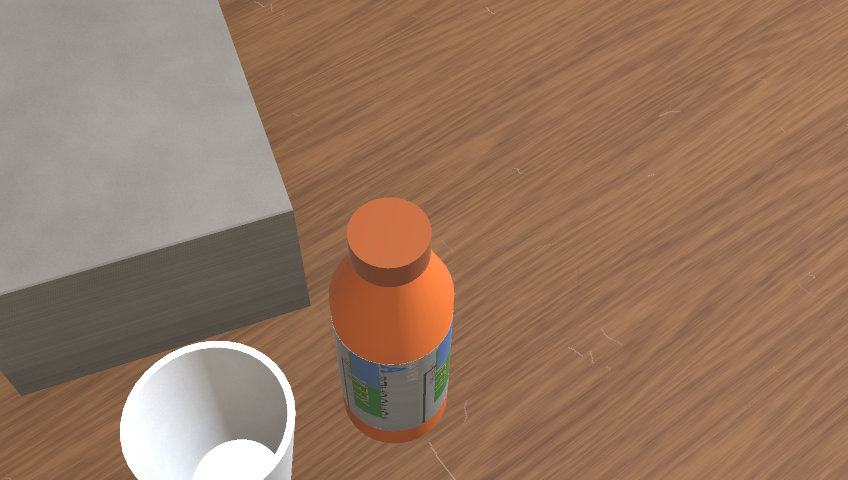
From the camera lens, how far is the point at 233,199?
1.366ft

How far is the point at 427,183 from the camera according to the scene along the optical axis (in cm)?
52.8

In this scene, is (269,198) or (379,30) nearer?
(269,198)

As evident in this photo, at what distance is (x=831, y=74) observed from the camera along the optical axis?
574mm

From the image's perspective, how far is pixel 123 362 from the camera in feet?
1.53

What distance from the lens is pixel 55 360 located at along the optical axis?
17.46 inches

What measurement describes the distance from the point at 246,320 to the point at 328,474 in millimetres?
87

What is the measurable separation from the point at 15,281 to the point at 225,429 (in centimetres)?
11.0

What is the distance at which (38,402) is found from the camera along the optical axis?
45.7 cm

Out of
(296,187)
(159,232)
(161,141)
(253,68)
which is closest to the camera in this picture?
(159,232)

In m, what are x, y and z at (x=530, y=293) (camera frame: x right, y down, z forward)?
(0.054, 0.027, 0.491)

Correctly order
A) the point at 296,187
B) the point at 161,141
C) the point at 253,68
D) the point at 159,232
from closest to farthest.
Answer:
the point at 159,232, the point at 161,141, the point at 296,187, the point at 253,68

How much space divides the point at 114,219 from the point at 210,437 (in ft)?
0.35

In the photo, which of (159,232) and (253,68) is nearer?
(159,232)

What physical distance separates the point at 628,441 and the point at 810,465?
0.08m

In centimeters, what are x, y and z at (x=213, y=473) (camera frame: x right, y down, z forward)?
(-9.4, 10.4, 43.5)

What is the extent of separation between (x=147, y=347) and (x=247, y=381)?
8.3cm

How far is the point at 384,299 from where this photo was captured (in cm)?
35.3

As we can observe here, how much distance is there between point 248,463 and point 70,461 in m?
0.08

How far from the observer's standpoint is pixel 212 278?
1.427ft

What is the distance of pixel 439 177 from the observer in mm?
530

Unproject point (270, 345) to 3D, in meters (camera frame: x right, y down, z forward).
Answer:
(-0.075, 0.051, 0.474)
